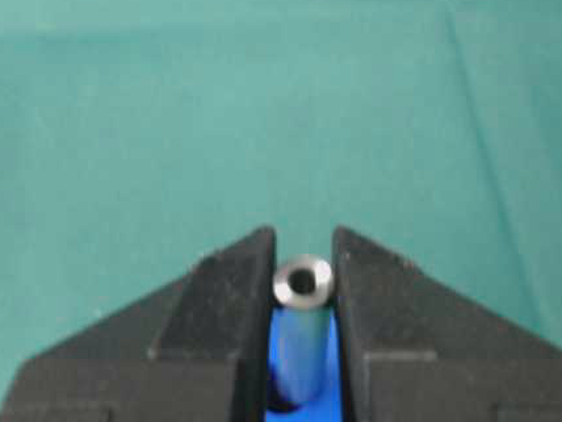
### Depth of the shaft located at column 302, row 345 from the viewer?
156 mm from the camera.

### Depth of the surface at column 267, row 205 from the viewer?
279 mm from the camera.

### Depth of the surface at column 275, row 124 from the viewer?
296 mm from the camera.

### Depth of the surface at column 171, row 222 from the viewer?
275 mm from the camera.

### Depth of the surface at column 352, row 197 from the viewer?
280 mm from the camera.

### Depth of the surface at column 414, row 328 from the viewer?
104 mm from the camera.

